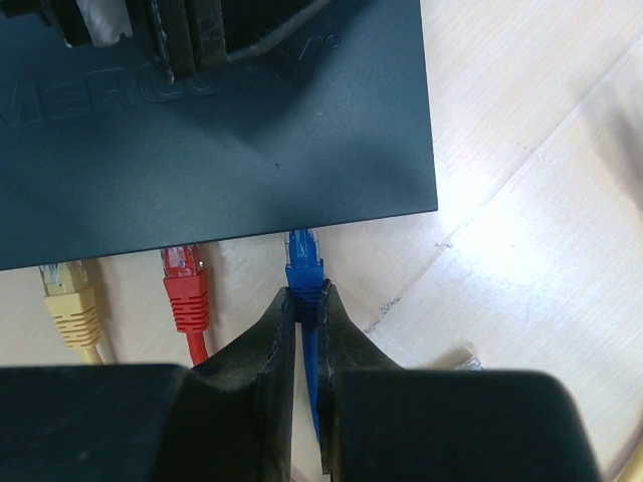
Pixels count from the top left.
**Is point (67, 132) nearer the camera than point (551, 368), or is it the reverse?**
Point (67, 132)

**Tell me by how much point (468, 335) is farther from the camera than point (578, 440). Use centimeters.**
Approx. 13 centimeters

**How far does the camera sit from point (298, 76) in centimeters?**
Approx. 12 centimeters

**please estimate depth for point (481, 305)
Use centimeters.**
Approx. 16 centimeters

